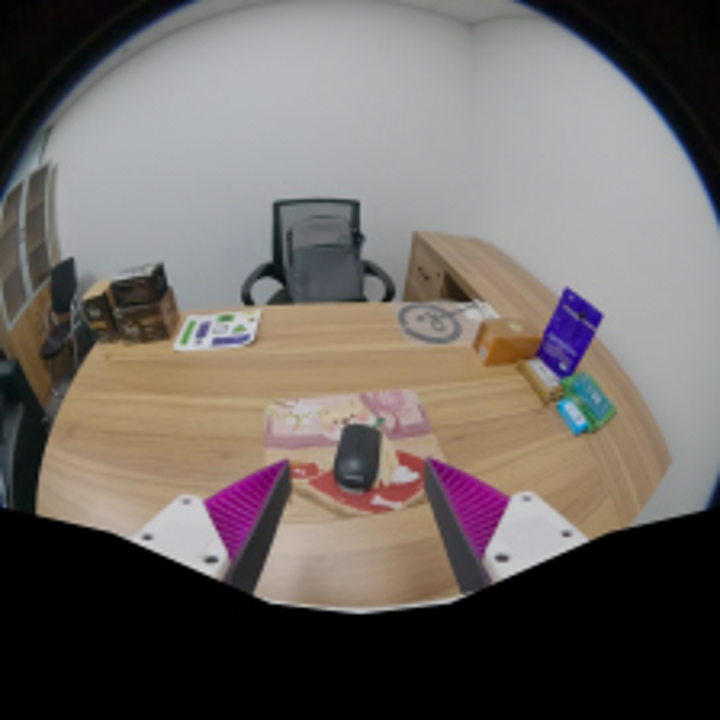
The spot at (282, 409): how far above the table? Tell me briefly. It's 0.0 cm up.
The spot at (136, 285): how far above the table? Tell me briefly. Its height is 14.6 cm.
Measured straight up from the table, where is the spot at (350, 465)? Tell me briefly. It's 3.3 cm up.
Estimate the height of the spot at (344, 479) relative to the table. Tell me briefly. Its height is 2.2 cm.
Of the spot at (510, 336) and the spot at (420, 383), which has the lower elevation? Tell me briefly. It's the spot at (420, 383).
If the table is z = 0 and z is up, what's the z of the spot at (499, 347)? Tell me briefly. Its height is 4.9 cm.
